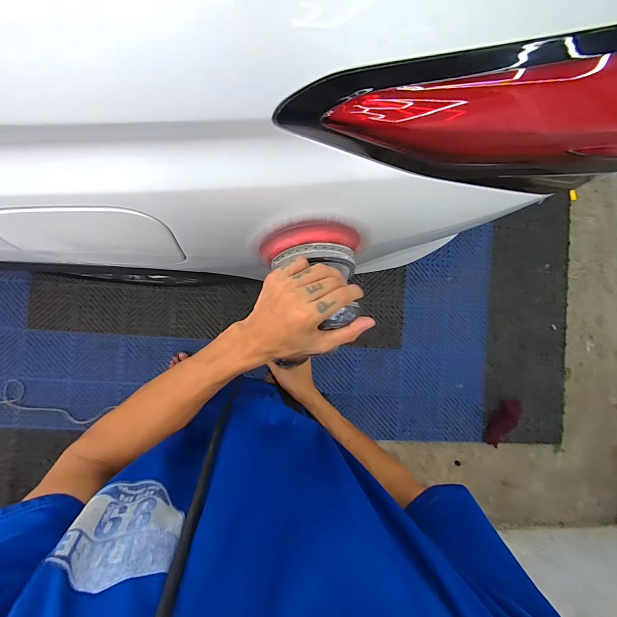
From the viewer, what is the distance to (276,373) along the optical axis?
0.60 metres

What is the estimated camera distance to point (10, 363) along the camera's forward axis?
130.0 centimetres

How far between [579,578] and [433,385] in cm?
73.9

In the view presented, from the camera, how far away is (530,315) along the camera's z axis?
162.1 centimetres

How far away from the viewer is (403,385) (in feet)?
5.02

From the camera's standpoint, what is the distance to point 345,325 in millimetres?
353

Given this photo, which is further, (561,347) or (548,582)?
(561,347)

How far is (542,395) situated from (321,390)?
103.2cm

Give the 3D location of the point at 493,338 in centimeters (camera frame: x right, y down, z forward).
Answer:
(85.0, 13.3, 159.4)

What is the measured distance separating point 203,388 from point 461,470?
1.55 metres

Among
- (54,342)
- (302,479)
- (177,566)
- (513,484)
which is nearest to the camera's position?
(177,566)

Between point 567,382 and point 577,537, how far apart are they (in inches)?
25.29

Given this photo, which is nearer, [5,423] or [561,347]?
[5,423]

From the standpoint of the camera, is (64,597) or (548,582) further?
(548,582)

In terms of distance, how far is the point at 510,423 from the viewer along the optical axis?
62.22 inches

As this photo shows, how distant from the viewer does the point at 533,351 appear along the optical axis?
1610 mm

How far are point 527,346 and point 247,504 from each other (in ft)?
5.59

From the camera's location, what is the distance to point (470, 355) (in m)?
1.56

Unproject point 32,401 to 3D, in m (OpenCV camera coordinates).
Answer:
(-1.172, 0.393, 1.320)

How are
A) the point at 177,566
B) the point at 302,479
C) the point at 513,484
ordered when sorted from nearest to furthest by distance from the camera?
1. the point at 177,566
2. the point at 302,479
3. the point at 513,484

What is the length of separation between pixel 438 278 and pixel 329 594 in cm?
151.3

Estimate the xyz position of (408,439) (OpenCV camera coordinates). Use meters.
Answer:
(0.443, 0.589, 1.544)

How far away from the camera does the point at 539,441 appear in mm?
1616
